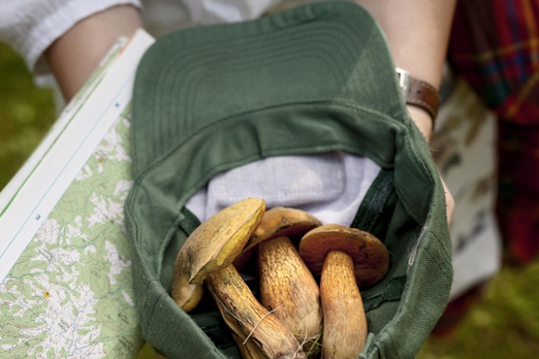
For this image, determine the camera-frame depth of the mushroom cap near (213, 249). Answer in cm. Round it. 56
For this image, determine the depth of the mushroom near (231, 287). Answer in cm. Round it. 58
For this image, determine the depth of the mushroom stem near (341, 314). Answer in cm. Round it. 56
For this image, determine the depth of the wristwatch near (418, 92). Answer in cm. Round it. 66
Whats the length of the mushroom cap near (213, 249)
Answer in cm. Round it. 7
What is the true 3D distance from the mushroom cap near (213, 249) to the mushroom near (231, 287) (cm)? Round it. 3
